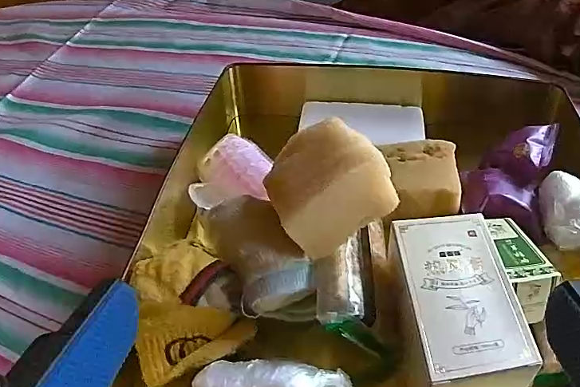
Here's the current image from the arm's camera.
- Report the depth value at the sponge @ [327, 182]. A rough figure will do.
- 0.22 m
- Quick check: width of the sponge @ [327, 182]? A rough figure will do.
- 0.05 m
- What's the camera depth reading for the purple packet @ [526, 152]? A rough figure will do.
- 0.32 m
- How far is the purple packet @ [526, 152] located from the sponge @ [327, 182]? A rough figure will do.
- 0.17 m
